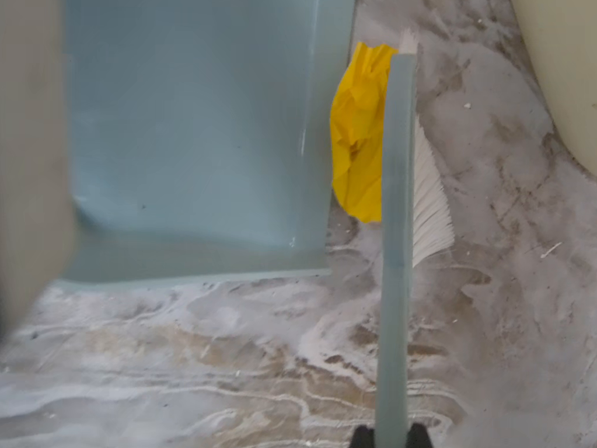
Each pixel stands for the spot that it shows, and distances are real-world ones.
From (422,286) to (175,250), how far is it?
122 millimetres

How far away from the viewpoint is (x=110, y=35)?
0.497 feet

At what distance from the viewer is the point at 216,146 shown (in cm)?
16.7

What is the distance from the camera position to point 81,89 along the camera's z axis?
0.155m

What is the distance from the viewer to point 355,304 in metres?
0.201

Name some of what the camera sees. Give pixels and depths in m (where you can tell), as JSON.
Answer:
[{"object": "crumpled yellow paper scrap", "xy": [359, 136], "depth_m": 0.165}, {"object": "brush handle", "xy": [396, 240]}, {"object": "grey-green dustpan", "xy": [190, 88], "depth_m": 0.160}, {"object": "white bristles", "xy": [429, 192]}]

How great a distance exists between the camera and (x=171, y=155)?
165 mm

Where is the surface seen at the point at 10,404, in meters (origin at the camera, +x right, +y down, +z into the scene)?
(-0.107, 0.065, 0.181)

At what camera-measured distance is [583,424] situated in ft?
0.924

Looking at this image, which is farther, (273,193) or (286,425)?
(286,425)

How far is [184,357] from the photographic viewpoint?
0.190 meters

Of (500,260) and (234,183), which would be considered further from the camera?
(500,260)

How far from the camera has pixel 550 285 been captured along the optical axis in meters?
0.230

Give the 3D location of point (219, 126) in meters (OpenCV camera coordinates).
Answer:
(-0.029, -0.036, 0.166)

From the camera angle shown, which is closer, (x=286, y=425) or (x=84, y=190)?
(x=84, y=190)

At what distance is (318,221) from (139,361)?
0.093 metres

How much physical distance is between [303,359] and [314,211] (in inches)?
2.87

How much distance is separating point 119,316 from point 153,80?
0.088m
